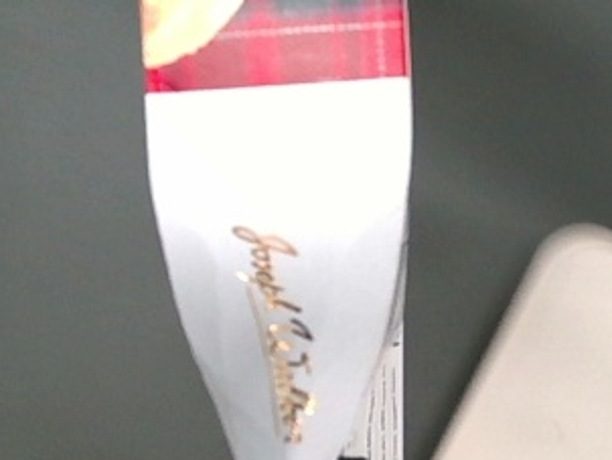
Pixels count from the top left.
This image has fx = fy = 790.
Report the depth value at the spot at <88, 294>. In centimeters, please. I'd estimate 48.4 centimeters.
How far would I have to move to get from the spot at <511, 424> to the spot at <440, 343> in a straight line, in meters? About 0.072 meters apart.
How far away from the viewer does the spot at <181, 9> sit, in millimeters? That's 106 millimeters.
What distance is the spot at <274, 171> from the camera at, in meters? 0.105 meters or so.
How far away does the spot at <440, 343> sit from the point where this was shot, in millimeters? The spot at <440, 343> sits about 493 millimeters away.
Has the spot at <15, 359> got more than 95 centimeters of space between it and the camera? no
